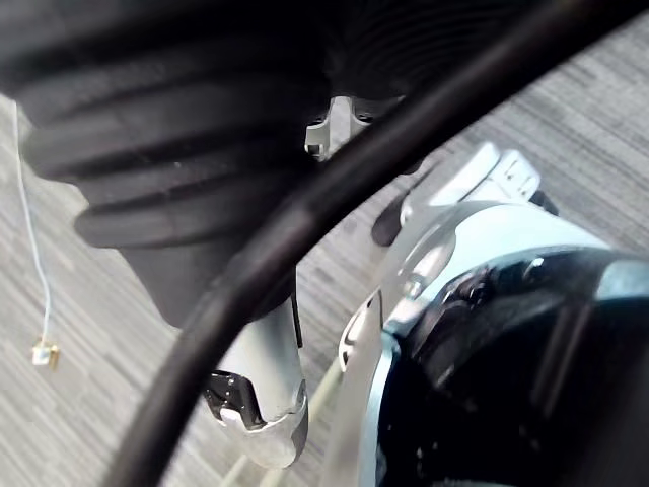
Q: Seen from the camera, which is farther off, point 75,304 or point 623,275?
A: The farther one is point 75,304.
Q: Depth estimate for point 166,374, please. (in cm) Roughly is fine.
A: I'd say 7 cm.
Q: ok so point 487,233 and point 392,199, which one is further away from the camera in this shot
A: That's point 392,199.
Q: Estimate the extra distance from the camera to point 113,390 compared with point 201,292. (in cm) Roughly is fine.
A: Roughly 94 cm farther from the camera.
Q: Please compute the straight-line distance between point 166,374 and point 623,275. (in cm) Roughly is fine.
A: They're about 10 cm apart.
Q: Distance of point 392,199 relative to point 113,390 (cm)? Roughly is fine.
A: 106 cm
